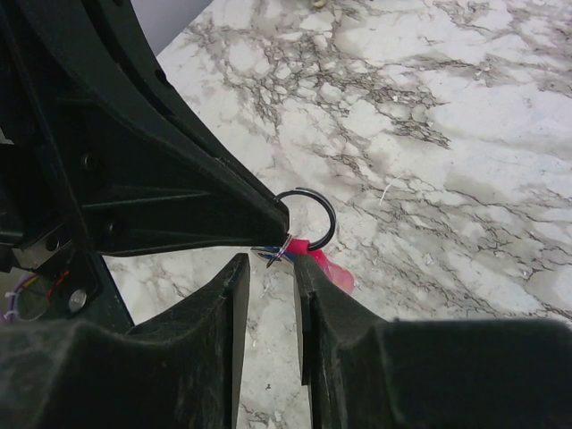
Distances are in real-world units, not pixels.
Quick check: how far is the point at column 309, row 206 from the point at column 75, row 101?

28.4 cm.

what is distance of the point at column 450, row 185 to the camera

33.0 cm.

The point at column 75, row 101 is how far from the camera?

11.7 cm.

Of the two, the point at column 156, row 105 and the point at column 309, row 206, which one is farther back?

The point at column 309, row 206.

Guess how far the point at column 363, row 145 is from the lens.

38.8 cm.

